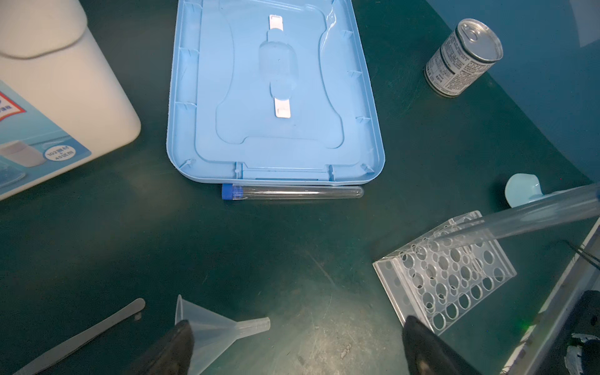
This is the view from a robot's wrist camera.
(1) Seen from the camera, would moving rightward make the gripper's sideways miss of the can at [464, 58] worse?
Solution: No.
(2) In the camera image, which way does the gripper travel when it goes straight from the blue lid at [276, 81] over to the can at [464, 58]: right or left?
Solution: Right.
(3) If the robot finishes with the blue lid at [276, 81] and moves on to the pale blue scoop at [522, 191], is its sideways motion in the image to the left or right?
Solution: Right.
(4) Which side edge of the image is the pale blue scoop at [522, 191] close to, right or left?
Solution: Right.
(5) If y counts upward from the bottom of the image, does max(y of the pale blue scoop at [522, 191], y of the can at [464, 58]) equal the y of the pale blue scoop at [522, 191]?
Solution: No.
